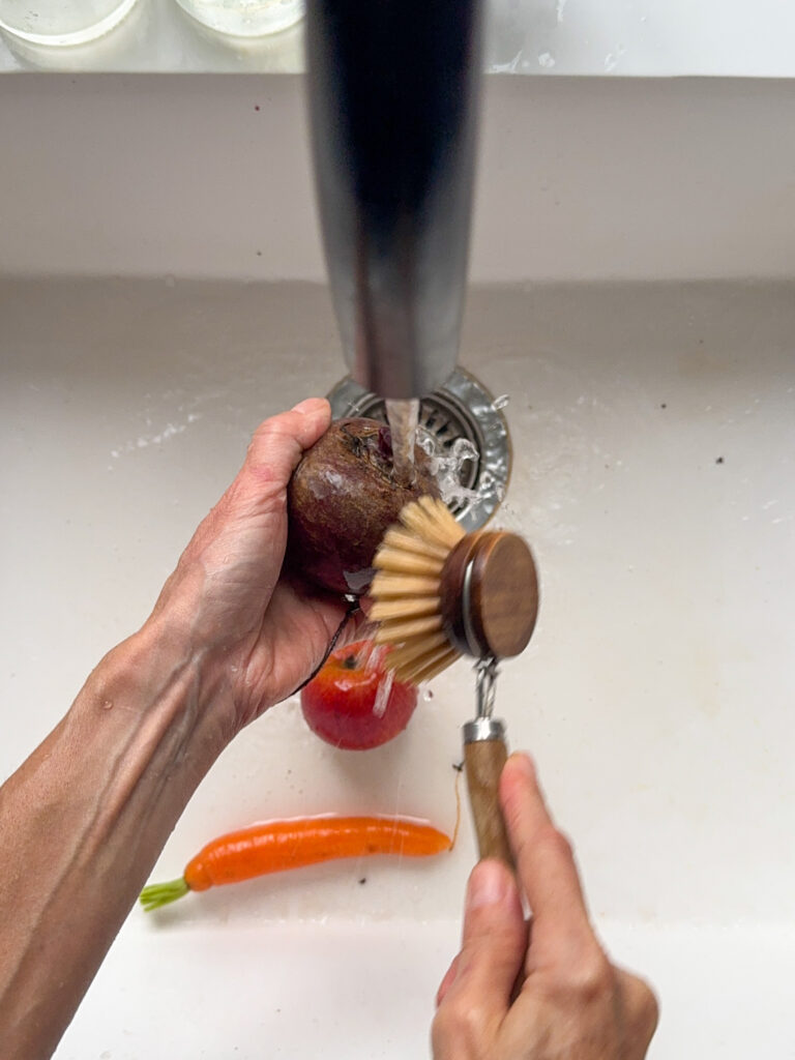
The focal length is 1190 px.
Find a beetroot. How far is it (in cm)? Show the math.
Location: (347, 503)
Edge pixels: (317, 584), (381, 423)
Apparent span = √((381 − 317)² + (584 − 423)²) = 173 px
Physical span ≈ 8.7 cm
Depth = focal length × physical span / apparent span = 1190 × 8.7 / 173 = 59.8 cm
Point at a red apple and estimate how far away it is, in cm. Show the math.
Location: (357, 699)
Edge pixels: (301, 689), (413, 709)
Apparent span = √((413 − 301)² + (709 − 689)²) = 114 px
Physical span ≈ 6.4 cm
Depth = focal length × physical span / apparent span = 1190 × 6.4 / 114 = 66.8 cm
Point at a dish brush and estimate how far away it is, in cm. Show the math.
Location: (452, 623)
Edge pixels: (428, 496), (503, 858)
Apparent span = √((503 − 428)² + (858 − 496)²) = 370 px
Physical span ≈ 16.6 cm
Depth = focal length × physical span / apparent span = 1190 × 16.6 / 370 = 53.4 cm
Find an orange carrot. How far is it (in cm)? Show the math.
Location: (296, 850)
Edge pixels: (143, 888), (432, 825)
Apparent span = √((432 − 143)² + (888 − 825)²) = 296 px
Physical span ≈ 16.5 cm
Depth = focal length × physical span / apparent span = 1190 × 16.5 / 296 = 66.3 cm
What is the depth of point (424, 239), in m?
0.378
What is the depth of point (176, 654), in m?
0.599
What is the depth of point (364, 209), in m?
0.374
